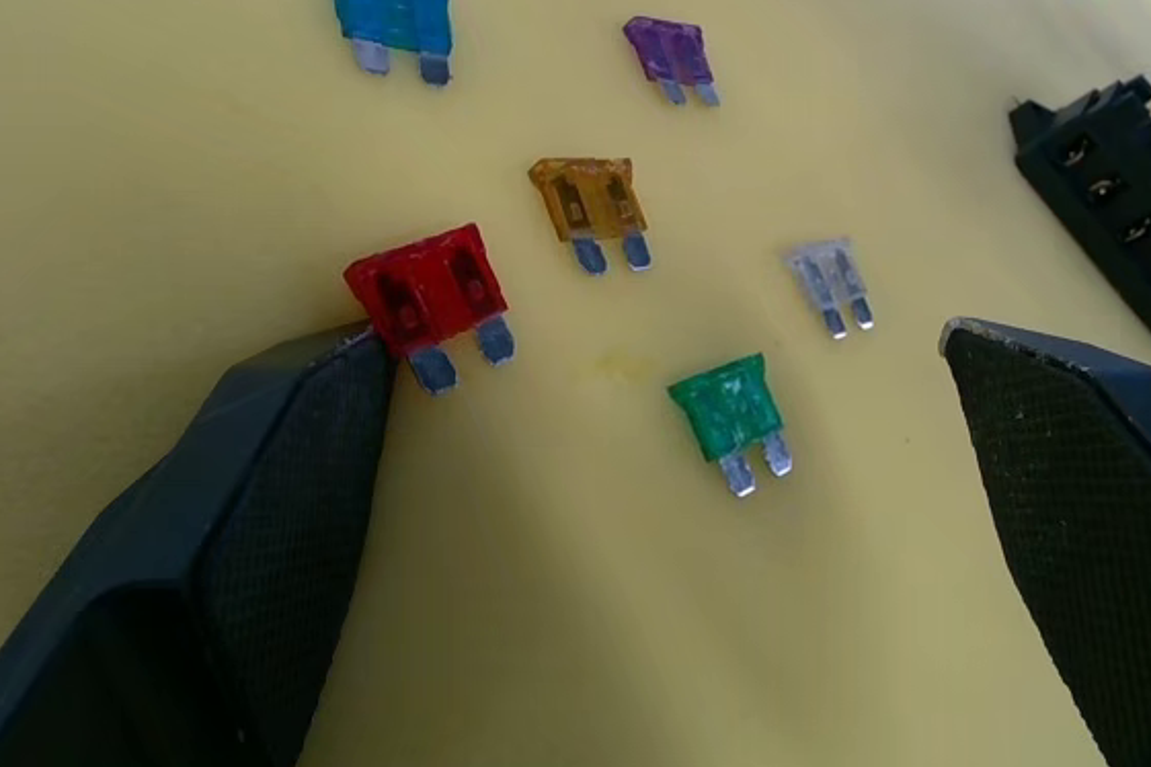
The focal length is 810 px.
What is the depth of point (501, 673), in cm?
9.0
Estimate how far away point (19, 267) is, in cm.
8.3
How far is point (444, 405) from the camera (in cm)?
10.0
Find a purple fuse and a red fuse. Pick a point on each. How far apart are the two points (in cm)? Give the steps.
Purple fuse: at (669, 48), depth ≈ 15.7 cm
Red fuse: at (427, 292), depth ≈ 9.7 cm
Gap across the image ≈ 5.8 cm
Depth gap = 15.7 - 9.7 = 6.0 cm
Total distance = √(gap across the image² + depth gap²) = √(5.8² + 6.0²) = 8.3 cm
